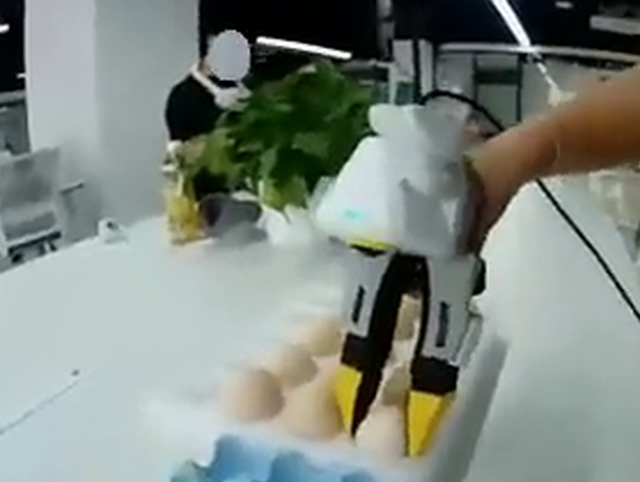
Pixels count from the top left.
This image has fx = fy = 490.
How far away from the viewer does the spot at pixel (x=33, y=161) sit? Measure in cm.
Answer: Roughly 247.6 centimeters.
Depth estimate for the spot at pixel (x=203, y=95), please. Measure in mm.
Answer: About 1632 millimeters from the camera.
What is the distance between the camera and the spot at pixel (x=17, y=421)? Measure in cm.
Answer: Its depth is about 38.4 centimeters.
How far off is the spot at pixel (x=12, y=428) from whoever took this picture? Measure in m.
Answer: I'd say 0.371 meters.
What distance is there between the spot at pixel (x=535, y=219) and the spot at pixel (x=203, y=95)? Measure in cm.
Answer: About 116.0 centimeters, straight-line.
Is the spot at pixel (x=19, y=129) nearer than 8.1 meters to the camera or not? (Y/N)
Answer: Y
